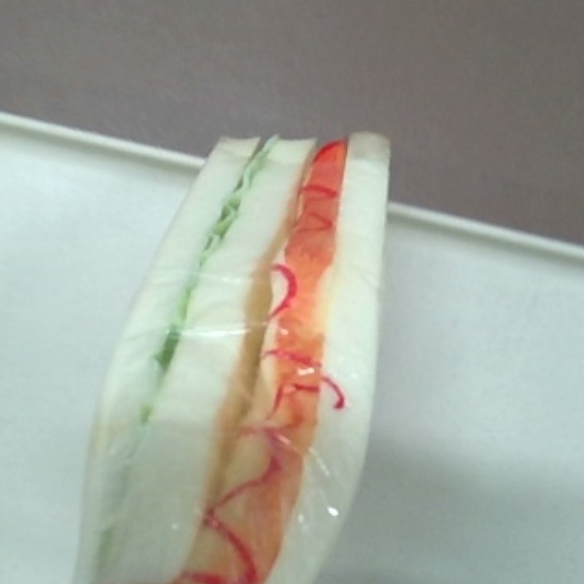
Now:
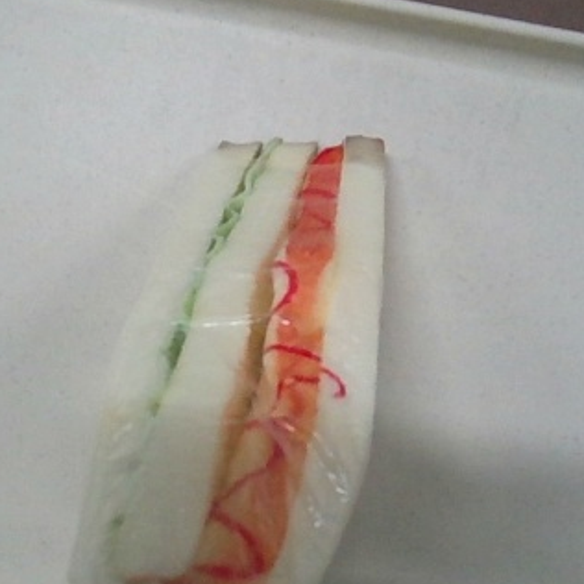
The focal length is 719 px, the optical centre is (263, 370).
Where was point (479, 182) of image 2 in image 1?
[504, 352]
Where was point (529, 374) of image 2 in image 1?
[539, 507]
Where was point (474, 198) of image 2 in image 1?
[499, 365]
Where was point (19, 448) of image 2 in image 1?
hidden
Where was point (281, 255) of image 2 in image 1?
moved
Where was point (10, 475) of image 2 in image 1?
hidden
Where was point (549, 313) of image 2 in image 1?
[557, 459]
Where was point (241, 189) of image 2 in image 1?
moved
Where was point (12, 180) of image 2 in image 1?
[120, 334]
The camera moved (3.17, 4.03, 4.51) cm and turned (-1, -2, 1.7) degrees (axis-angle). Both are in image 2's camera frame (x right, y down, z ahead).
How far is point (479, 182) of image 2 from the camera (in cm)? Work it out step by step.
Same point in image 1: (504, 352)
Lens distortion: small
Corrected for the turn = (504, 352) rotated by (1, 2, -1.7) degrees = (532, 332)
Disparity in y = 332 − 182 = 150 px
Pixels from centre = 332 − 370 = -38 px
Depth = (focal length × move down − pixels from centre × move ahead) / disparity = (719 × 4.03 − (-38) × 4.51) / 150 = (2897.57 − (-171.38)) / 150 = 3068.95 / 150 = 20.5 cm
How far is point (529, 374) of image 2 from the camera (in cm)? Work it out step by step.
Same point in image 1: (539, 507)
Lens distortion: small
Corrected for the turn = (539, 507) rotated by (1, 2, -1.7) degrees = (571, 487)
Disparity in y = 487 − 374 = 113 px
Pixels from centre = 487 − 370 = 117 px
Depth = (focal length × move down − pixels from centre × move ahead) / disparity = (719 × 4.03 − 117 × 4.51) / 113 = (2897.57 − 527.67) / 113 = 2369.9 / 113 = 21.0 cm
